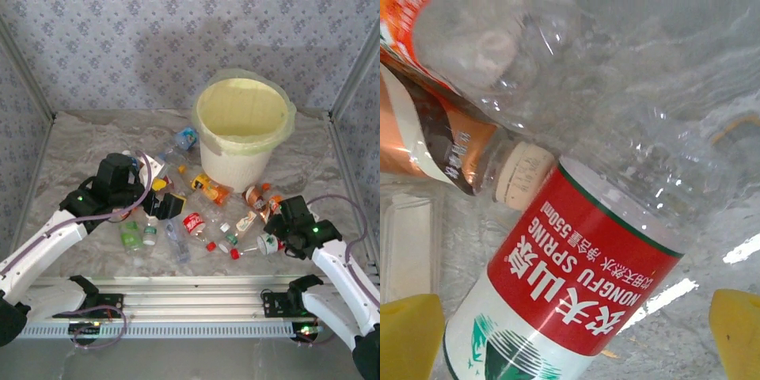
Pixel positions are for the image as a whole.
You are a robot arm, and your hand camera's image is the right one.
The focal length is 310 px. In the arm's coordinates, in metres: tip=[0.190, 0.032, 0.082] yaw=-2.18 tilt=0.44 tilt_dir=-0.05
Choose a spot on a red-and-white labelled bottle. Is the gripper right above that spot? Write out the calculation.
Red-and-white labelled bottle: at (580, 293)
Where the gripper would land: (583, 294)
Offset right in the picture ≈ -0.001 m
Offset up in the picture ≈ 0.000 m
Picture right, in the arm's axes = (cos(yaw), sin(yaw)) = (cos(-2.18), sin(-2.18)) = (-0.572, -0.820)
Picture up, in the arm's axes = (-sin(yaw), cos(yaw)) = (0.820, -0.572)
Move = offset right × picture right + offset up × picture up = -0.001 × (-0.572, -0.820) + 0.000 × (0.820, -0.572) = (0.001, 0.001) m
Goal = tip + move = (0.190, 0.032) + (0.001, 0.001) = (0.191, 0.033) m
Length of the move = √(0.001² + 0.001²) = 0.001 m
Lined up (within 0.02 m)? 0.001 < 0.02, so yes
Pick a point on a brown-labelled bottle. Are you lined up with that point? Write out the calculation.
Brown-labelled bottle: at (391, 134)
Where the gripper would land: (583, 294)
Offset right in the picture ≈ -0.083 m
Offset up in the picture ≈ 0.058 m
Picture right, in the arm's axes = (cos(yaw), sin(yaw)) = (cos(-2.18), sin(-2.18)) = (-0.572, -0.820)
Picture up, in the arm's axes = (-sin(yaw), cos(yaw)) = (0.820, -0.572)
Move = offset right × picture right + offset up × picture up = -0.083 × (-0.572, -0.820) + 0.058 × (0.820, -0.572) = (0.095, 0.035) m
Goal = tip + move = (0.190, 0.032) + (0.095, 0.035) = (0.285, 0.067) m
Length of the move = √(0.095² + 0.035²) = 0.101 m
Lined up (within 0.02 m)? 0.101 ≥ 0.02, so no
